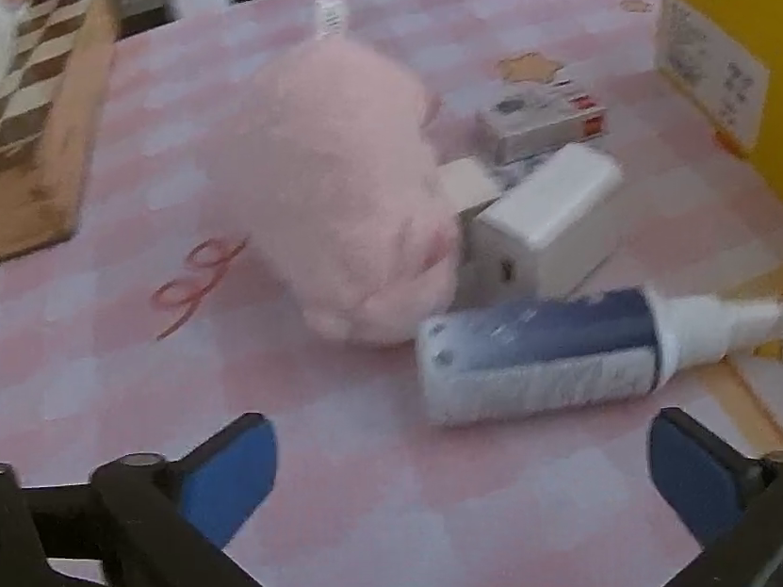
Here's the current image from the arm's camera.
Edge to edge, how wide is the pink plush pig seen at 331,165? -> 7.0 cm
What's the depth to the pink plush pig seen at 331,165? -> 20.9 cm
